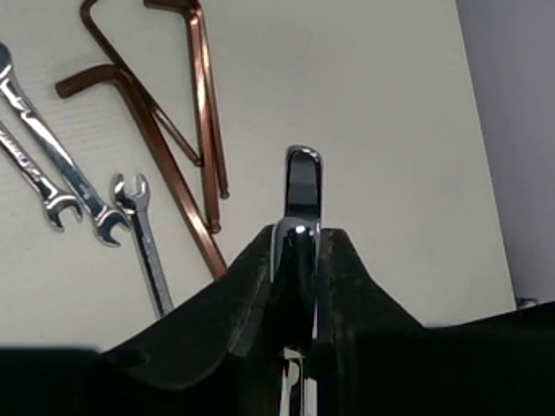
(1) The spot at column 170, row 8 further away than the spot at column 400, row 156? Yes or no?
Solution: no
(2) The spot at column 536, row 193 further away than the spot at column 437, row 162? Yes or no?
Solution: yes
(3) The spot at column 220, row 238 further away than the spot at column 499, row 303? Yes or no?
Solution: no
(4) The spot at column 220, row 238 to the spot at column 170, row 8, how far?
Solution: 15.6 centimetres
